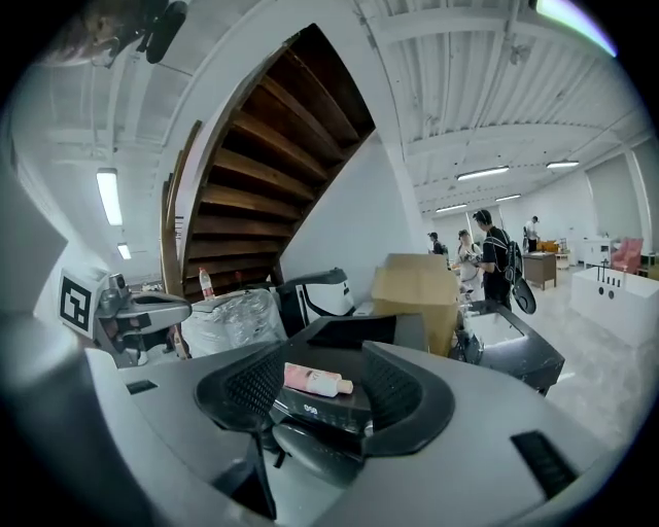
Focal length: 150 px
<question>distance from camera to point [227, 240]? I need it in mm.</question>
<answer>The camera is 1395 millimetres from point [227, 240].</answer>
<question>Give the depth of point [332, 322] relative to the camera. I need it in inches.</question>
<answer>About 31.6 inches from the camera.</answer>
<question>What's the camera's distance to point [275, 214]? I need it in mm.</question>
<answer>Roughly 1486 millimetres.</answer>
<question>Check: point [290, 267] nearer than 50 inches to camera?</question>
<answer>no</answer>
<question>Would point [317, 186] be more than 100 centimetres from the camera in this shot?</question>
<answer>yes</answer>
